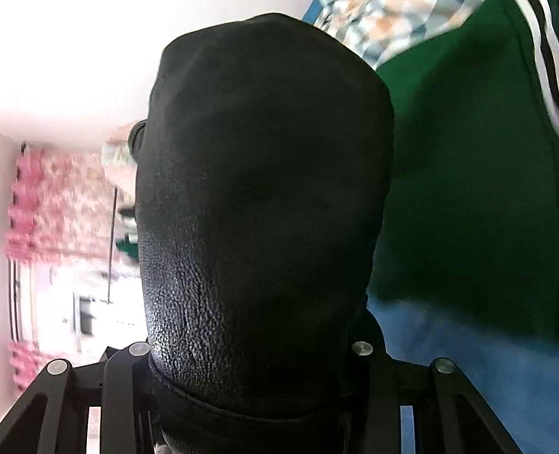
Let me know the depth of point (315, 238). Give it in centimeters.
6.3 cm
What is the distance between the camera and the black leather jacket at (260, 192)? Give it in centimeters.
6.1 cm
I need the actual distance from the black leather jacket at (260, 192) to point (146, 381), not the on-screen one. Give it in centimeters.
6.3 cm
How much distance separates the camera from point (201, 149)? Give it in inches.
2.4 in
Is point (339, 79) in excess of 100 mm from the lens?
No
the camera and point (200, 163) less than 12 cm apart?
Yes
